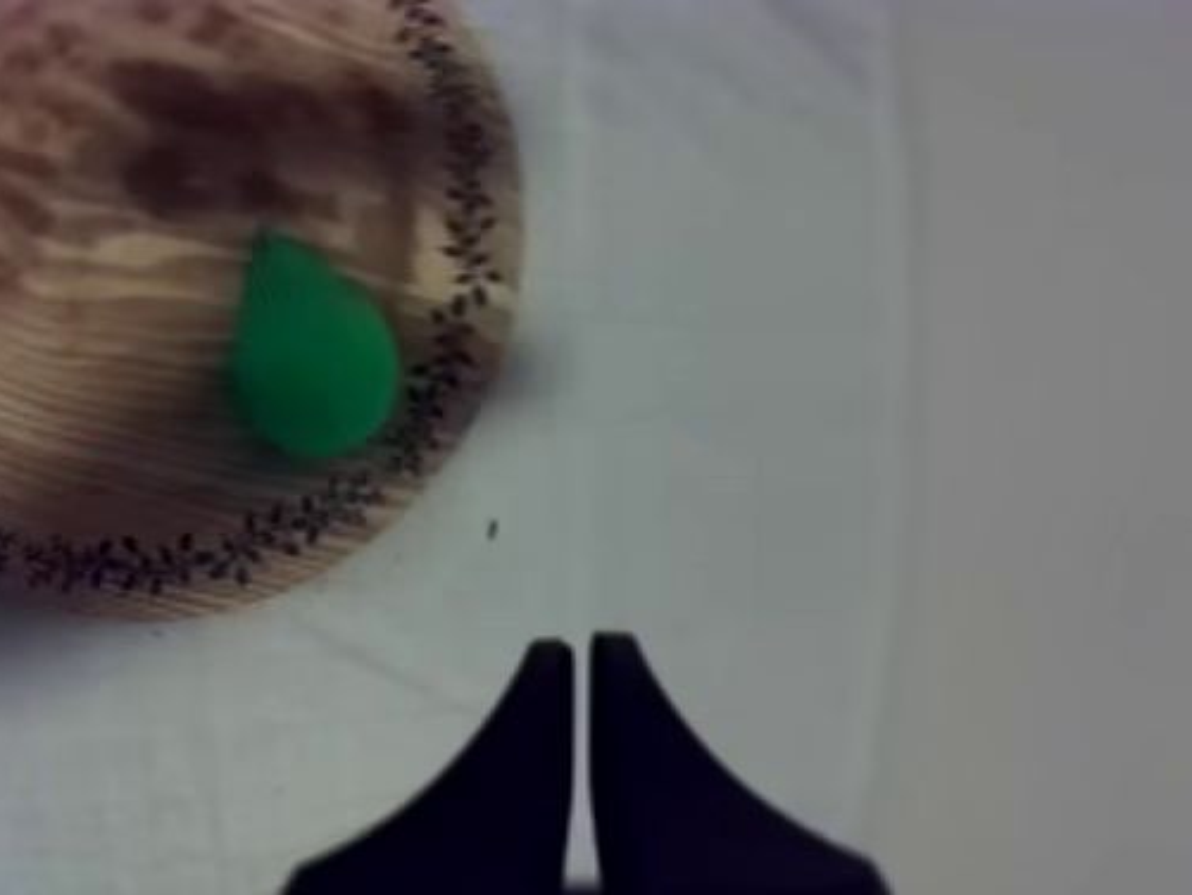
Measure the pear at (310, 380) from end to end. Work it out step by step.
Physical size ≈ 6.6 cm
Edges: (295, 455), (335, 269)
Size in pixels = √((335 - 295)² + (455 - 269)²) = 190 px
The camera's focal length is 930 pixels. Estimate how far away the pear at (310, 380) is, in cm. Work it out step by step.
Distance from the camera = focal length × physical size / size in pixels = 930 × 6.6 / 190 = 32.3 cm
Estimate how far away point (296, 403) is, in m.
0.297
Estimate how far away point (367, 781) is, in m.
0.374
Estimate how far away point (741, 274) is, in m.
0.429
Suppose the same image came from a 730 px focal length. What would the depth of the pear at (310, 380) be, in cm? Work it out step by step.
Distance from the camera = focal length × physical size / size in pixels = 730 × 6.6 / 190 = 25.4 cm
